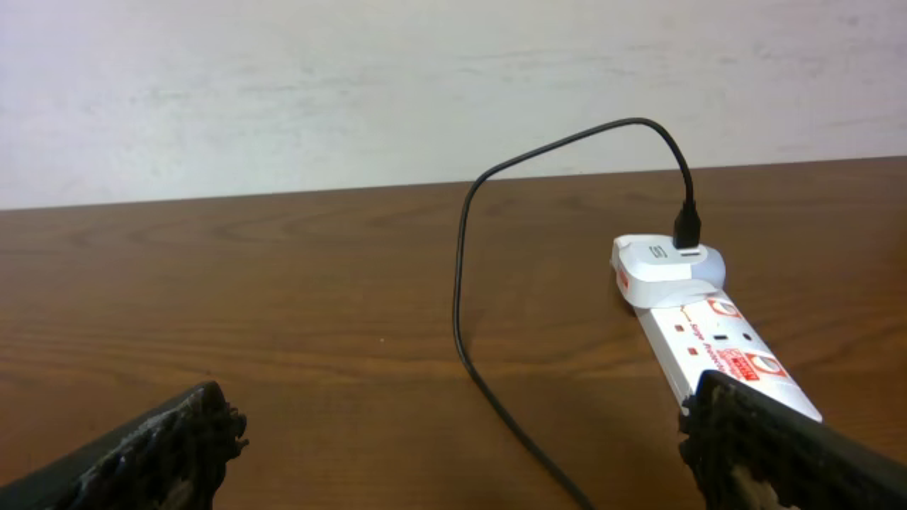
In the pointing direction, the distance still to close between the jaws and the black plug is 23.3 centimetres.
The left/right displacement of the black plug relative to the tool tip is 16.7 centimetres to the right.
